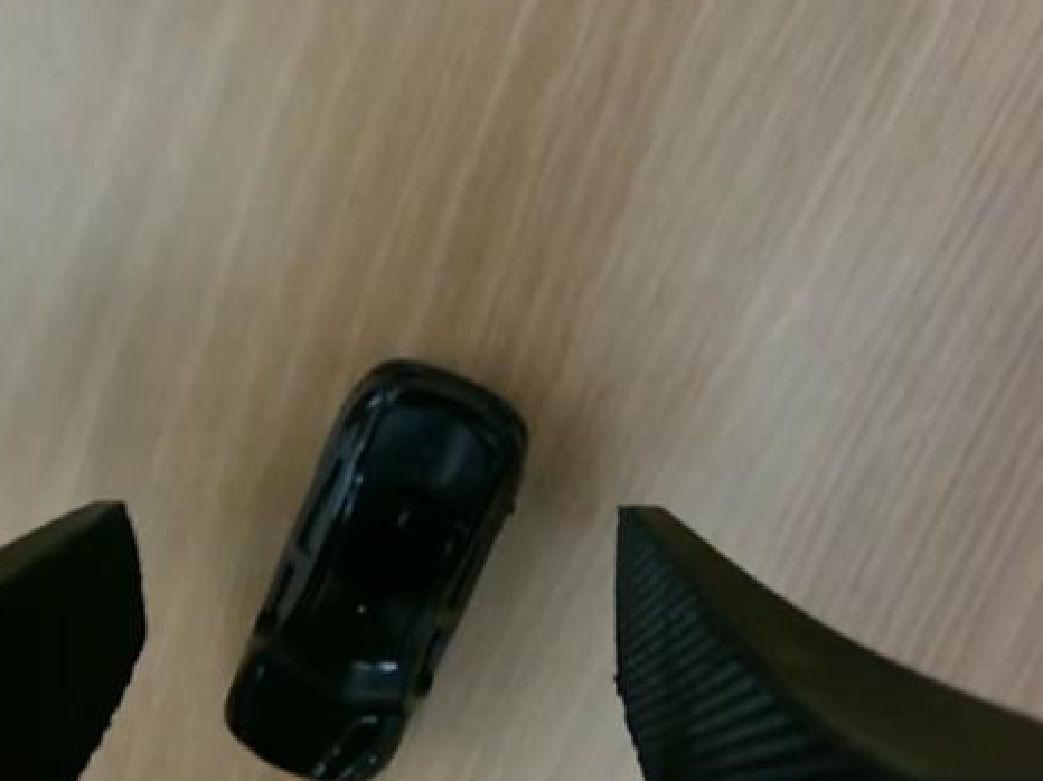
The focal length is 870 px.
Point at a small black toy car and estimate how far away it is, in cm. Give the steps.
Pixel: (408, 506)
Opposite edges: (293, 770), (460, 379)
Span in pixels = √((460 − 293)² + (770 − 379)²) = 425 px
Actual span ≈ 6.5 cm
Distance from the camera = focal length × actual span / span in pixels = 870 × 6.5 / 425 = 13.3 cm
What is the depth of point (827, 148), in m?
0.133
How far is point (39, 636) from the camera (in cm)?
9.0
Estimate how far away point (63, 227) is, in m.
0.136
